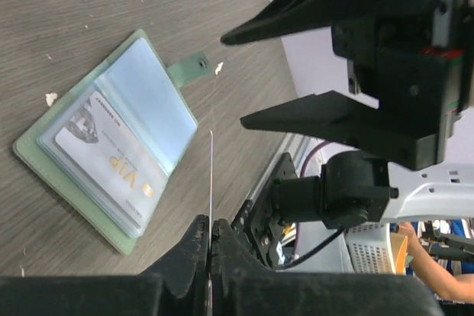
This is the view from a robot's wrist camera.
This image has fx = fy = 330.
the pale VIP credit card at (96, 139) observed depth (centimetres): 22
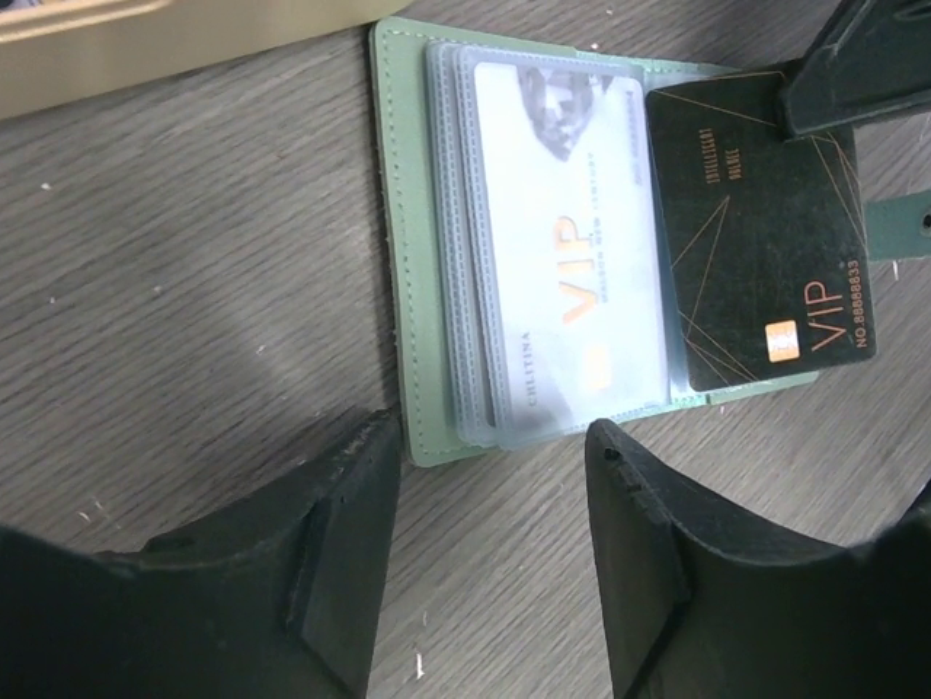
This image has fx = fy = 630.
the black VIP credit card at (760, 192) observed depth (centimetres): 17
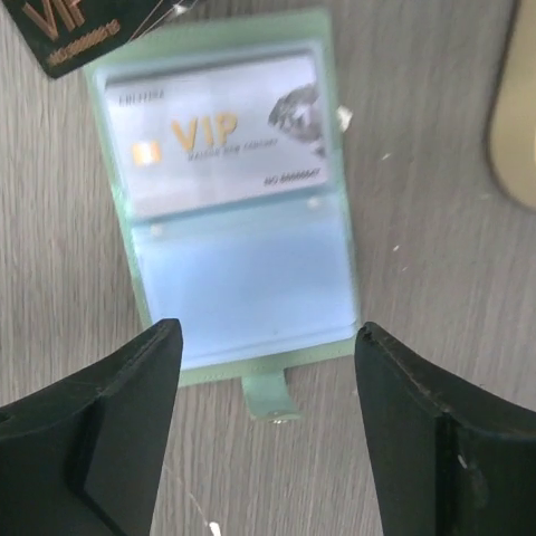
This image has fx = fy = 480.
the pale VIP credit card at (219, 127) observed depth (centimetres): 20
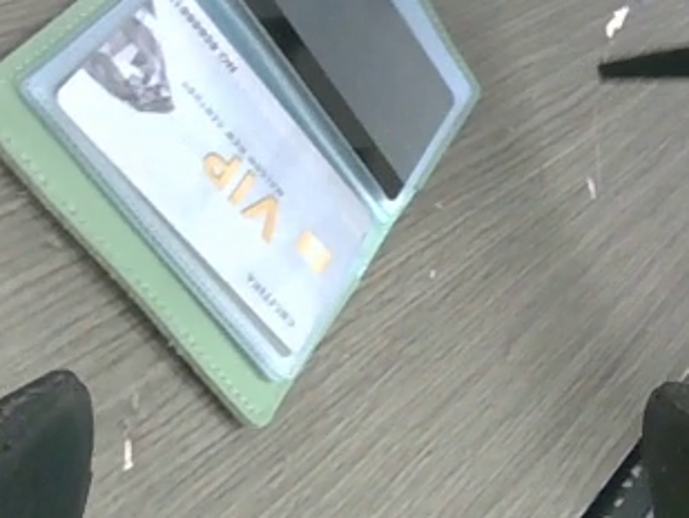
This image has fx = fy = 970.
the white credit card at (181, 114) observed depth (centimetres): 23
